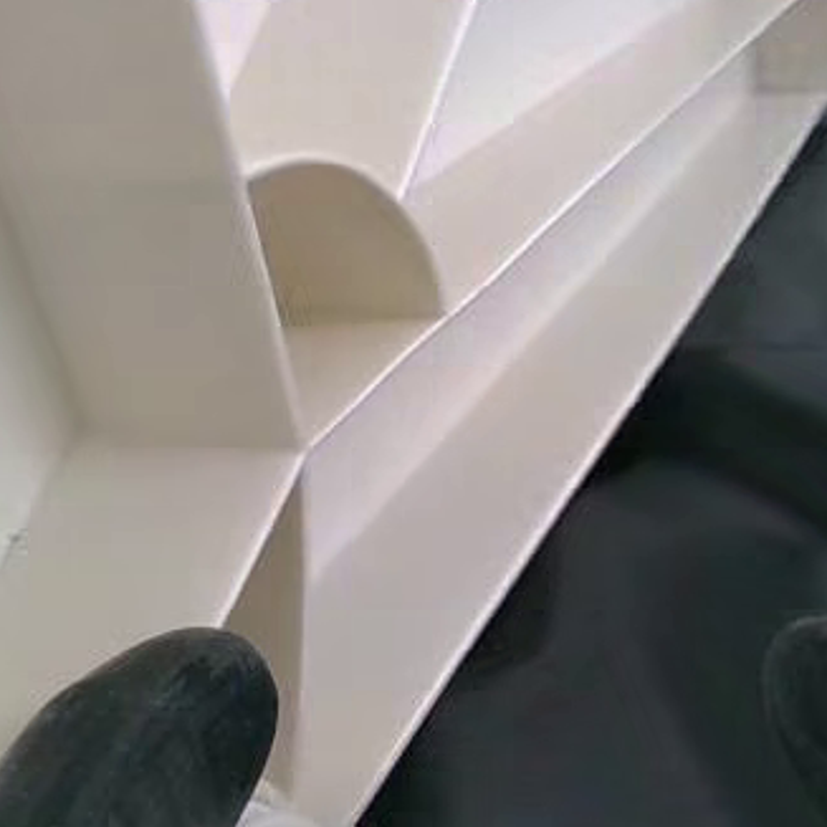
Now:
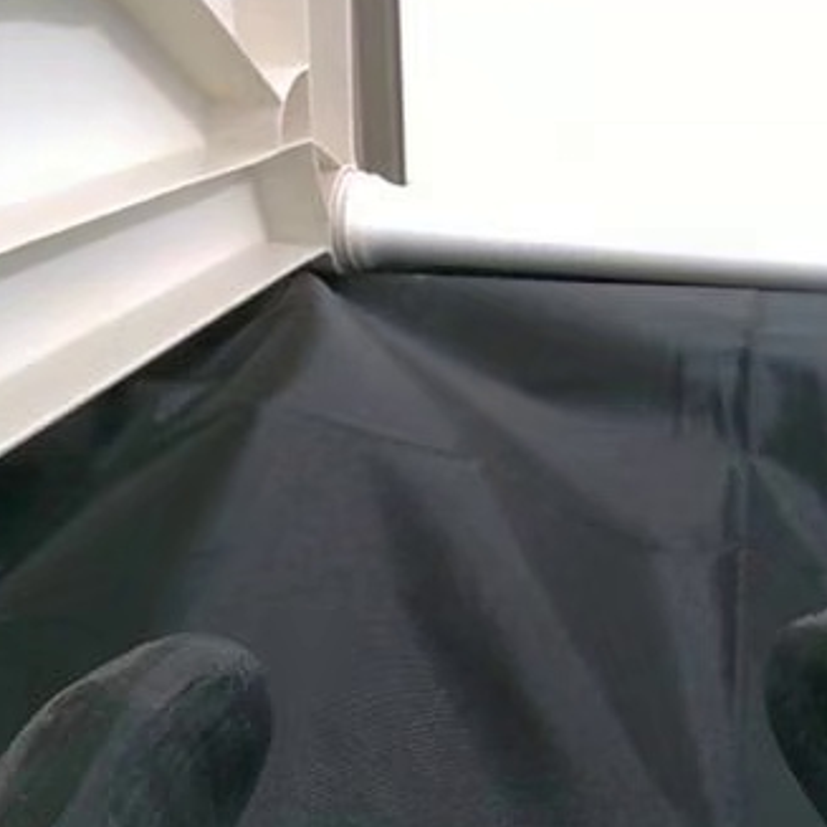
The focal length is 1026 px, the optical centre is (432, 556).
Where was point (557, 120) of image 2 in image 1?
out of view
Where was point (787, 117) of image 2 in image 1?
out of view
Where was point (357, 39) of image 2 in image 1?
out of view
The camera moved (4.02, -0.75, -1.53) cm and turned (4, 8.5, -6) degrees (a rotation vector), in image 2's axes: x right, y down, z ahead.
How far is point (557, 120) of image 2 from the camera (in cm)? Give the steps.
Match in image 1: out of view, so can't triangulate
Estimated depth ≈ 51.8 cm
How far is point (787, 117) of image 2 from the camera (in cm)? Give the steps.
Match in image 1: out of view, so can't triangulate
Estimated depth ≈ 49.1 cm
